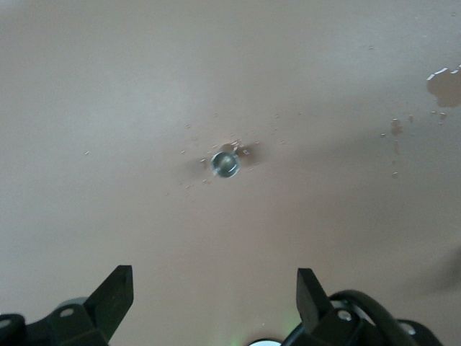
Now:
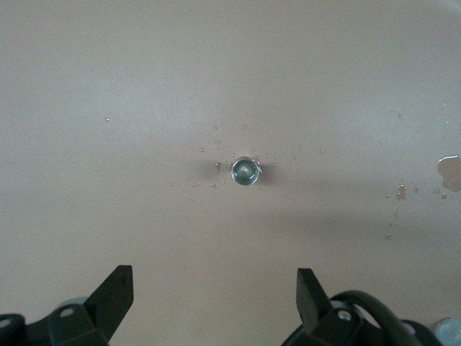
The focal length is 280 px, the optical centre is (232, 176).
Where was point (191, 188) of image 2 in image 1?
[186, 190]
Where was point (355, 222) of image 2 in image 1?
[356, 171]
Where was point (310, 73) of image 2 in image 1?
[262, 37]
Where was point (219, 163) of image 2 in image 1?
[204, 159]
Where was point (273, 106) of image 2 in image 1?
[236, 84]
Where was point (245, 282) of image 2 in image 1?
[267, 260]
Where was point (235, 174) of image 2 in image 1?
[218, 169]
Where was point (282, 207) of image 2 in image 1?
[278, 180]
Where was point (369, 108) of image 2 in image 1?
[335, 52]
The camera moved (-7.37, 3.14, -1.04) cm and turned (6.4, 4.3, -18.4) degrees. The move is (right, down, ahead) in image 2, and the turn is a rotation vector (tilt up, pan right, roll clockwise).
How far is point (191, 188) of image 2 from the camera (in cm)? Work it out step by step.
In image 1: (186, 190)
Lens distortion: small
Without the rotation = (186, 190) rotated by (-6.4, -4.3, 18.4) degrees = (157, 202)
Parallax in x = 157 - 191 = -34 px
Pixels from centre = 157 - 232 = -75 px
Depth = (focal length * move right - pixels from centre * move ahead) / parallax = (280 * (-7.37) - (-75) * (-1.04)) / (-34) = (-2063.6 - 78) / (-34) = -2141.6 / (-34) = 63.0 cm
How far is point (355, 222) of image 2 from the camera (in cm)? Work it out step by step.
In image 1: (356, 171)
Lens distortion: small
Without the rotation = (356, 171) rotated by (-6.4, -4.3, 18.4) degrees = (324, 237)
Parallax in x = 324 - 355 = -31 px
Pixels from centre = 324 - 232 = 92 px
Depth = (focal length * move right - pixels from centre * move ahead) / parallax = (280 * (-7.37) - 92 * (-1.04)) / (-31) = (-2063.6 - (-95.68)) / (-31) = -1967.92 / (-31) = 63.5 cm
